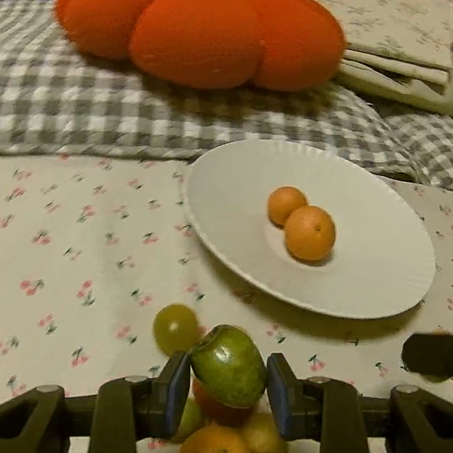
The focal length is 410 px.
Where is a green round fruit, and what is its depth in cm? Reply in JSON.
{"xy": [175, 325], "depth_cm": 23.4}
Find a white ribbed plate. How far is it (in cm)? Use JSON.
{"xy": [370, 276], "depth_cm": 31.0}
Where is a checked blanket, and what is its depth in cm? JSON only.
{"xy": [17, 86], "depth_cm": 33.4}
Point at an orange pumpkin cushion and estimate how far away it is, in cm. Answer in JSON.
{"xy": [201, 25], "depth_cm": 32.6}
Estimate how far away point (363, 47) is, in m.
0.54
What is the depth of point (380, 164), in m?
0.42
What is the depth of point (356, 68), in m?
0.55
